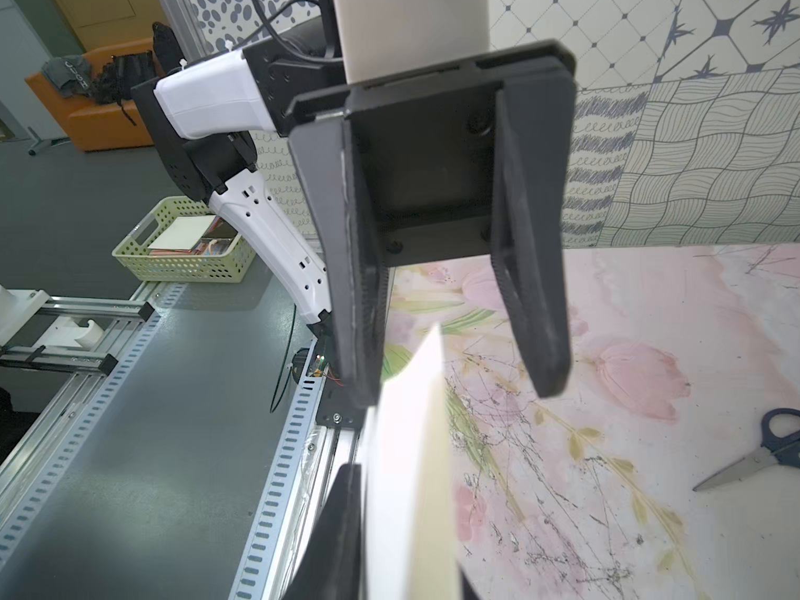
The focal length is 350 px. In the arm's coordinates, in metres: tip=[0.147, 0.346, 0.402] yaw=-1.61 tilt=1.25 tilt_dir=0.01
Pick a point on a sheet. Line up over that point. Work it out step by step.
Sheet: at (410, 460)
Where the gripper would land: (374, 478)
Offset right in the image: about 0.011 m
Offset up in the image: about -0.005 m (as if seen from straight overhead; perspective puts the point's pixel above the landing spot)
Image right, in the arm's axes = (cos(yaw), sin(yaw)) = (cos(-1.61), sin(-1.61)) = (-0.039, -0.999)
Image up, in the arm's axes = (-sin(yaw), cos(yaw)) = (0.999, -0.039)
Move = offset right * image right + offset up * image up = 0.011 * (-0.039, -0.999) + (-0.005) * (0.999, -0.039) = (-0.005, -0.011) m
Goal = tip + move = (0.147, 0.346) + (-0.005, -0.011) = (0.142, 0.335) m
Distance to move = sqrt((-0.005)^2 + (-0.011)^2) = 0.012 m
Lined up before moving (within 0.02 m)? 0.012 < 0.02, so yes
